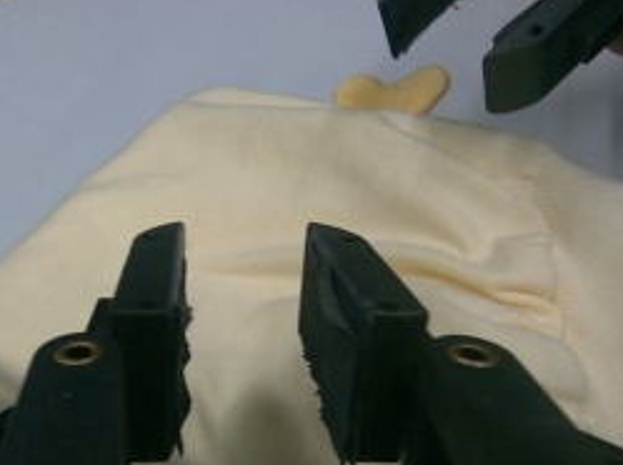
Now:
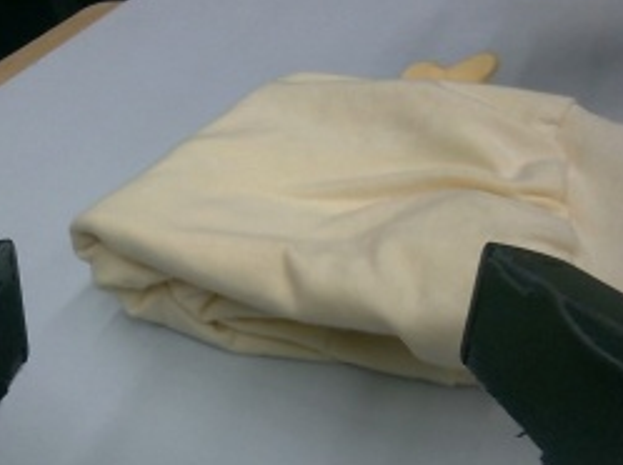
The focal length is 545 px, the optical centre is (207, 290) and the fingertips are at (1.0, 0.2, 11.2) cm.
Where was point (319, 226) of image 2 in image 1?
[245, 321]
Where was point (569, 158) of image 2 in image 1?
[552, 231]
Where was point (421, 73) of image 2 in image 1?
[359, 95]
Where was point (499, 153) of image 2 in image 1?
[465, 223]
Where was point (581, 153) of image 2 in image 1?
[567, 224]
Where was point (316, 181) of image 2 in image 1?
[239, 249]
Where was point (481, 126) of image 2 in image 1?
[440, 182]
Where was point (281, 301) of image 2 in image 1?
[194, 456]
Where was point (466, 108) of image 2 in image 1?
[420, 156]
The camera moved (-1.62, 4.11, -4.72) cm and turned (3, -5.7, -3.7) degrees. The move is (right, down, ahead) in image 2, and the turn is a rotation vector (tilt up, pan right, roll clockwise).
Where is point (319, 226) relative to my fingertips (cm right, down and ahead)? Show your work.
Same point in image 1: (245, 321)
Lens distortion: small
Corrected for the turn = (245, 321) rotated by (-3, 5.7, 3.7) degrees = (297, 354)
Parallax in y = 354 - 226 = 128 px
Pixels from centre = 354 - 290 = 64 px
Depth = (focal length · move down - pixels from centre · move ahead) / parallax = (545 · 4.11 - 64 · (-4.72)) / 128 = (2239.95 - (-302.08)) / 128 = 2542.03 / 128 = 19.9 cm
Right of the camera = (x - centre x) · depth / focal length = (319 - 207) · 19.9 / 545 = 4.1 cm
Down from the camera = (y - centre y) · depth / focal length = (226 - 290) · 19.9 / 545 = -2.3 cm
From the fingertips = (right, down, depth) - fingertips = (4.1, -2.3, 19.9) - (1.0, 0.2, 11.2) = (3.1, -2.5, 8.7) cm
Would the fingertips close on that exact spot? no
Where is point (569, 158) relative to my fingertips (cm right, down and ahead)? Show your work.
Same point in image 1: (552, 231)
Lens distortion: small
Corrected for the turn = (552, 231) rotated by (-3, 5.7, 3.7) degrees = (634, 282)
Parallax in y = 282 - 158 = 124 px
Pixels from centre = 282 - 290 = -8 px
Depth = (focal length · move down - pixels from centre · move ahead) / parallax = (545 · 4.11 - (-8) · (-4.72)) / 124 = (2239.95 - 37.76) / 124 = 2202.19 / 124 = 17.8 cm
Right of the camera = (x - centre x) · depth / focal length = (569 - 207) · 17.8 / 545 = 11.8 cm
Down from the camera = (y - centre y) · depth / focal length = (158 - 290) · 17.8 / 545 = -4.3 cm
From the fingertips = (right, down, depth) - fingertips = (11.8, -4.3, 17.8) - (1.0, 0.2, 11.2) = (10.8, -4.5, 6.6) cm
Would the fingertips close on that exact spot? no
